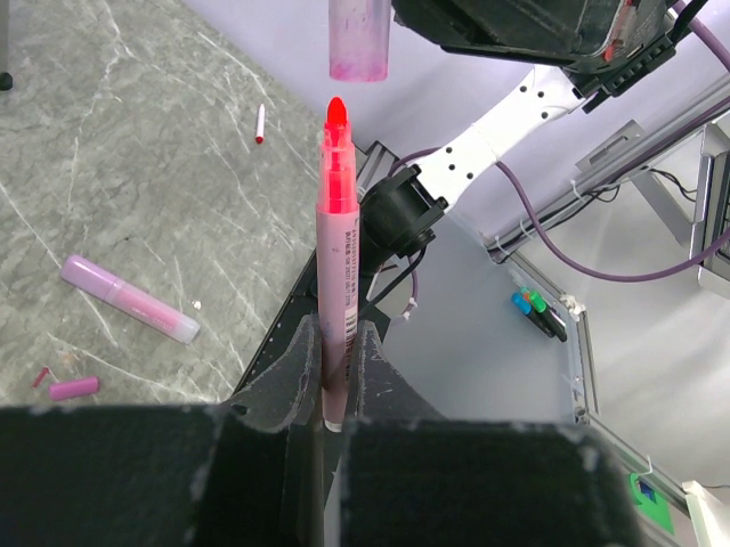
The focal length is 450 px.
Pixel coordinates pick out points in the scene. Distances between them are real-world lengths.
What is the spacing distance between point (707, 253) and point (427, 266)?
34.6cm

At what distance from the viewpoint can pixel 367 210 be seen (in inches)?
19.17

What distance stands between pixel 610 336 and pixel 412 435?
1161 millimetres

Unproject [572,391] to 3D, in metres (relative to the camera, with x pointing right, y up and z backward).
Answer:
(0.358, -0.198, -0.761)

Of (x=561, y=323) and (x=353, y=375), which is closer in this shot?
(x=353, y=375)

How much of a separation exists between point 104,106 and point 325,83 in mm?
369

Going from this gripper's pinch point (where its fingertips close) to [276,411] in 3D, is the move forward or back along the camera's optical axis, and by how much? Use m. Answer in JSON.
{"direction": "back", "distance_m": 0.075}

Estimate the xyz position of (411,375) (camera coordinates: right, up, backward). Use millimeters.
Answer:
(58, -121, -546)

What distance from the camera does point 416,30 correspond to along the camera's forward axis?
0.136 metres

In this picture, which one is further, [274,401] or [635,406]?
[635,406]

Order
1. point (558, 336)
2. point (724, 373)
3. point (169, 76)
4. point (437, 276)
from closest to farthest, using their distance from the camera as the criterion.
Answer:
point (169, 76)
point (437, 276)
point (558, 336)
point (724, 373)

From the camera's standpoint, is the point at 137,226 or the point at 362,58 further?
the point at 137,226

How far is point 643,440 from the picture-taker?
122.4 cm

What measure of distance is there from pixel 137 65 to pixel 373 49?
57.4 centimetres

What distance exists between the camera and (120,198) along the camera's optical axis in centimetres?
43.5

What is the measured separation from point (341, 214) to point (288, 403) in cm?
4.8

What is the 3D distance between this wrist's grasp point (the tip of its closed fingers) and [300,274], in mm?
386

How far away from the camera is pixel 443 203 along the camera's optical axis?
0.476 metres

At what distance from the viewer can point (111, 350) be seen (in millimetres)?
361

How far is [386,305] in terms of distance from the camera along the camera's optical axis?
583 mm

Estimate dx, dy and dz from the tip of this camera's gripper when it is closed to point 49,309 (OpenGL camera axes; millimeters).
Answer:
(-242, -8, -200)

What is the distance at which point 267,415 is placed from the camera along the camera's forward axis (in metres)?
0.073

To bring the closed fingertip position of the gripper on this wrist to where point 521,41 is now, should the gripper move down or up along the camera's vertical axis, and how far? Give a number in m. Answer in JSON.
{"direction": "up", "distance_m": 0.083}

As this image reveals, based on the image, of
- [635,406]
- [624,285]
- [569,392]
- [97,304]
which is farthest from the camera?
[635,406]

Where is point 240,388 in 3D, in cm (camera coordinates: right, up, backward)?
(-11.4, -10.3, -41.1)

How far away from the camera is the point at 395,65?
0.698 meters

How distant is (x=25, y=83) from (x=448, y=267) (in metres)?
0.578
